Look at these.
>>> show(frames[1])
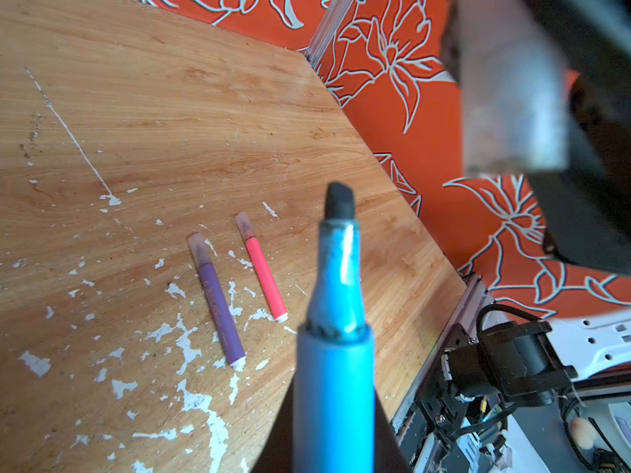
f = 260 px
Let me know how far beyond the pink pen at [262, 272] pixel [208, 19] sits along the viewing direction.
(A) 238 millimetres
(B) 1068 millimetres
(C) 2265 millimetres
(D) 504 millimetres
A
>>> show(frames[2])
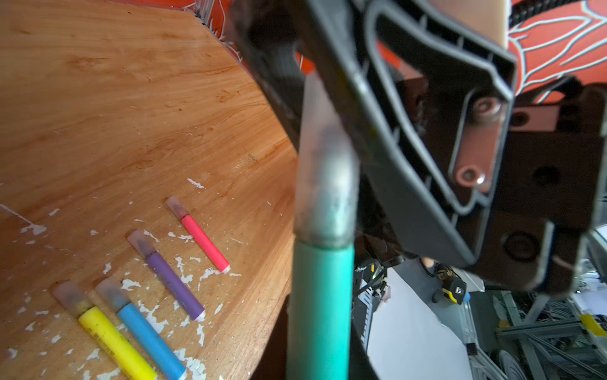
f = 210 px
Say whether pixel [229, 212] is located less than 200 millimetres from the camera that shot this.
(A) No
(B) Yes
A
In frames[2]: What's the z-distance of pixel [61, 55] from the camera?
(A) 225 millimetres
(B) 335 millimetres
B
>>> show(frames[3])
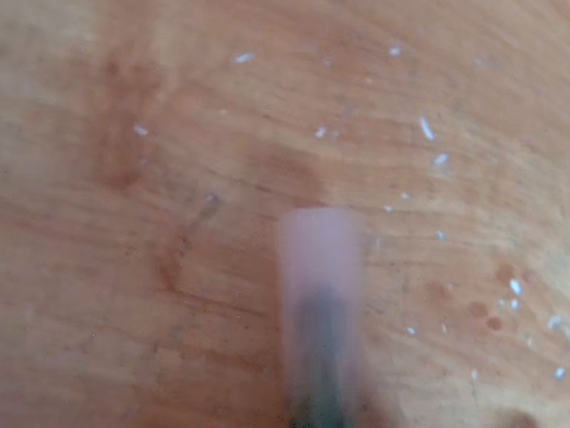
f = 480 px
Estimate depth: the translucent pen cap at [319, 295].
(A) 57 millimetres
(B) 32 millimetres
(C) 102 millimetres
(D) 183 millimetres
C
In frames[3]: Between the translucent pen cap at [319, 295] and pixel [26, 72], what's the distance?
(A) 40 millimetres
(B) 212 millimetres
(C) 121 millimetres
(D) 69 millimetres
D
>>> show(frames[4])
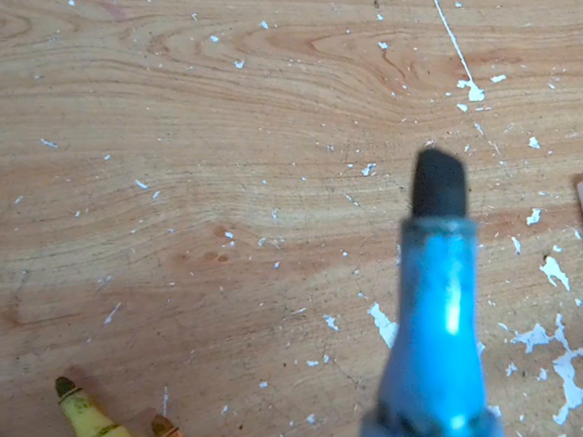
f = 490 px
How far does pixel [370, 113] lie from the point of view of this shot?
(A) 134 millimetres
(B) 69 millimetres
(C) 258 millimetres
C
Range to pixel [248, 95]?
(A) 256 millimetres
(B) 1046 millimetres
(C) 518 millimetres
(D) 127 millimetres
A
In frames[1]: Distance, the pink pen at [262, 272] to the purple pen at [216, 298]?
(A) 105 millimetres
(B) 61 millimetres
B
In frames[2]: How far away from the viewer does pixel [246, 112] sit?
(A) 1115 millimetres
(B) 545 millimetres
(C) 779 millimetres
B
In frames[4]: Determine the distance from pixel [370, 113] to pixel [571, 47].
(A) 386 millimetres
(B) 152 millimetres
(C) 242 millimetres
B
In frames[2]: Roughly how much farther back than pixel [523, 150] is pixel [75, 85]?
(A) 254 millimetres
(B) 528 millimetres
A
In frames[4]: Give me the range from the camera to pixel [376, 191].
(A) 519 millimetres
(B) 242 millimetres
B
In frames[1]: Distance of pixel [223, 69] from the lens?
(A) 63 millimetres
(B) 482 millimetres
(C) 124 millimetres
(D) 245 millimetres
B
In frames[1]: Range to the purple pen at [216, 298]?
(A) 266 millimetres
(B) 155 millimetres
A
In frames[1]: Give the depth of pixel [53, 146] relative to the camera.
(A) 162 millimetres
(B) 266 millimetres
B
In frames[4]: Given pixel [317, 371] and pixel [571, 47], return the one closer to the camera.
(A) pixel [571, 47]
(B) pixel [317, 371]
B
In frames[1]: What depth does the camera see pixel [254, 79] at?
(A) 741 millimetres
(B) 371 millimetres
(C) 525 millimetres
C
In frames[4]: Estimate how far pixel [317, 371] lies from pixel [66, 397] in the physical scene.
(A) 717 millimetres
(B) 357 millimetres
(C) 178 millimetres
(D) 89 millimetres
D
